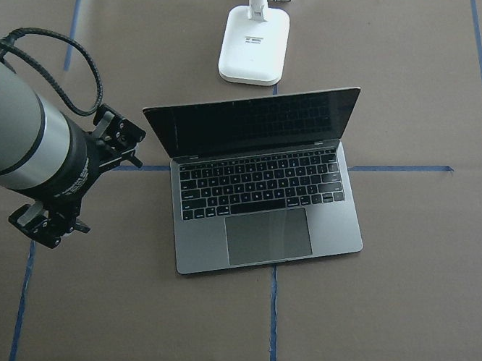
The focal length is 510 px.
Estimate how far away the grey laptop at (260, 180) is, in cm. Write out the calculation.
Edge pixels: (251, 97), (268, 264)
Real size ≈ 30.5 cm
Size in the image = √((268 − 251)² + (264 − 97)²) = 168 px
Distance = focal length × real size / size in the image = 510 × 30.5 / 168 = 92.6 cm
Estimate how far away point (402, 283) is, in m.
0.825
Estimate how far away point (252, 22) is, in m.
0.981
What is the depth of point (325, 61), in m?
0.981
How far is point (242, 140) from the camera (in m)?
0.898
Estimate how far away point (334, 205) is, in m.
0.860
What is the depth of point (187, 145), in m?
0.893
